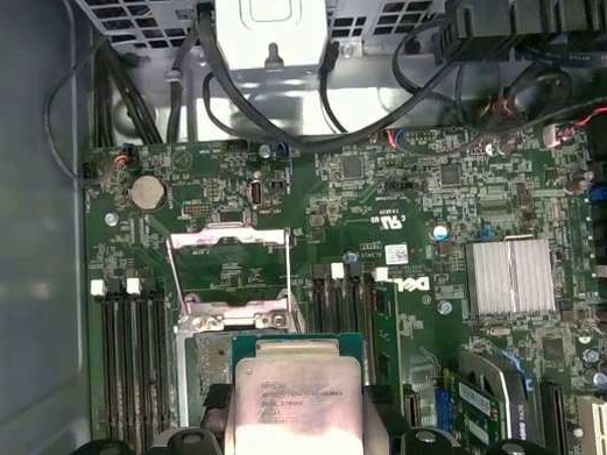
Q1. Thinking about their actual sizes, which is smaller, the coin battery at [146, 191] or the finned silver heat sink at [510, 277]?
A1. The coin battery

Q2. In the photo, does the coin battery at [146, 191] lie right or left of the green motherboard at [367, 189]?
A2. Left

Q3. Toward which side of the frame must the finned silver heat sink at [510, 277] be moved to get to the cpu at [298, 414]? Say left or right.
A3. Left

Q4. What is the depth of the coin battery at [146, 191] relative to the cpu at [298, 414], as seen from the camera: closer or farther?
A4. Farther

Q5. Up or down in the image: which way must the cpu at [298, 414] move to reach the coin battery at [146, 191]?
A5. Up

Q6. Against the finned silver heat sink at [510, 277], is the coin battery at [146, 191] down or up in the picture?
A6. Up

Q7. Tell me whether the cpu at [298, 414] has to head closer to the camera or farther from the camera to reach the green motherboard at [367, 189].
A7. Farther

